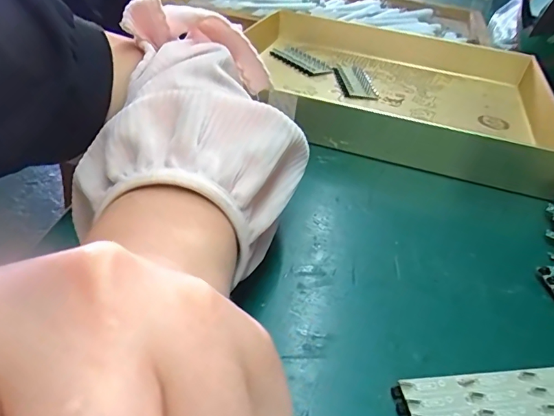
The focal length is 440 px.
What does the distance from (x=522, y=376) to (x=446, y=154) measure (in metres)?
0.20

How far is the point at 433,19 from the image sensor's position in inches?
27.77

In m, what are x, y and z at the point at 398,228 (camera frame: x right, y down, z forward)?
(0.086, 0.014, 0.315)

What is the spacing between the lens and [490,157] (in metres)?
0.35

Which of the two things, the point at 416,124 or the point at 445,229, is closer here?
the point at 445,229

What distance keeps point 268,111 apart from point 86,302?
170 millimetres

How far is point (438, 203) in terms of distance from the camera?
0.34m

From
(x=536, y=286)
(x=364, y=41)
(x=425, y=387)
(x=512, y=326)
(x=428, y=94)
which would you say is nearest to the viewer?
(x=425, y=387)

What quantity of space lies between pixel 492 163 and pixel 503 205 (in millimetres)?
35

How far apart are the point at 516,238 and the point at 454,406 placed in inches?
6.28

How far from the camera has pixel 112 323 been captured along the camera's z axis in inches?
2.81

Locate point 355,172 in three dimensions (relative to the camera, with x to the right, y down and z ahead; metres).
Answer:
(0.065, -0.029, 0.366)

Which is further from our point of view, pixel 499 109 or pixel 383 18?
pixel 383 18

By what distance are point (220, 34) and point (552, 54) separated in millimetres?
502

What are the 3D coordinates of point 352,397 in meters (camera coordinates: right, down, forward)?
(0.035, 0.088, 0.207)

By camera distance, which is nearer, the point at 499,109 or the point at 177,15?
the point at 177,15

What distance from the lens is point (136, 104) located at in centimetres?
21.2

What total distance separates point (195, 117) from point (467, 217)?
0.22 metres

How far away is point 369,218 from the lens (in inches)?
12.55

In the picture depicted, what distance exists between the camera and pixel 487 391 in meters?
0.21

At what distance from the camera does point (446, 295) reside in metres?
0.27

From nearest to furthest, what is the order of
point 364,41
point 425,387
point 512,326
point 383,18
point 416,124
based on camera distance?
1. point 425,387
2. point 512,326
3. point 416,124
4. point 364,41
5. point 383,18

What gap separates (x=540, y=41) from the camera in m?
0.57
